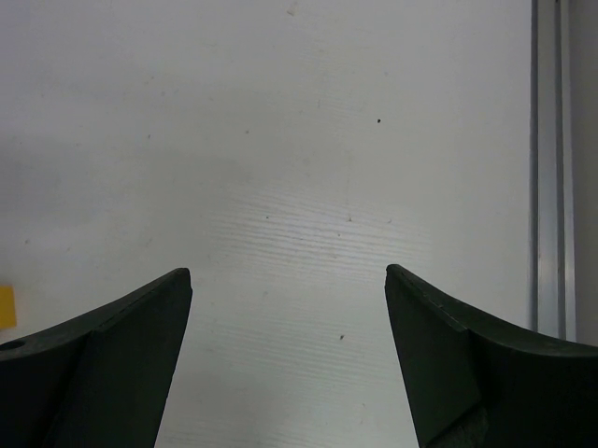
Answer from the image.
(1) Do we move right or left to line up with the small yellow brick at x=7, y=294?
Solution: left
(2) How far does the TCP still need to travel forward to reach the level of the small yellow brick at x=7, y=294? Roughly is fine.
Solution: about 6 centimetres
